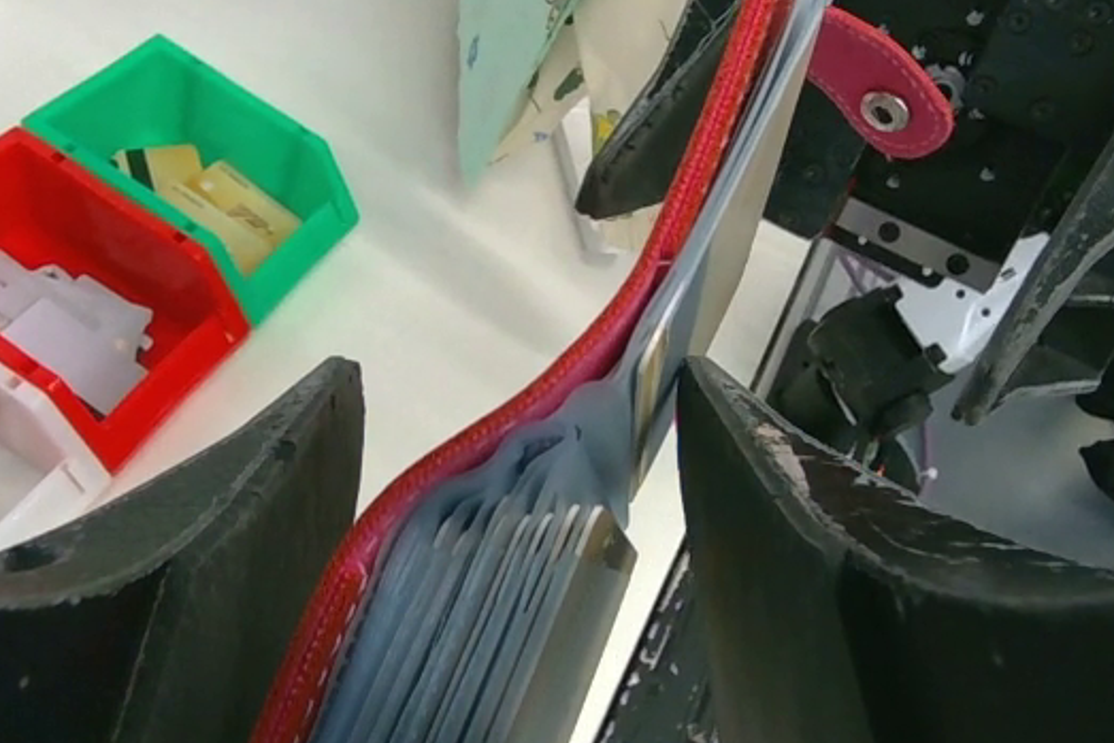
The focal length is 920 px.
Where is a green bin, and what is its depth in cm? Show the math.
Location: (154, 101)
Endpoints: (101, 71), (319, 258)
Size in the image = √((319 - 101)² + (258 - 71)²) = 287 px
Real size ≈ 18.3 cm
Depth = focal length × real size / size in the image = 920 × 18.3 / 287 = 58.7 cm
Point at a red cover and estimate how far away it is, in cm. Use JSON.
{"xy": [299, 690], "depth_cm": 9.0}
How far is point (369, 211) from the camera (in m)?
0.695
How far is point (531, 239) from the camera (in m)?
0.733
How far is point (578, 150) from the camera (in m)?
0.792
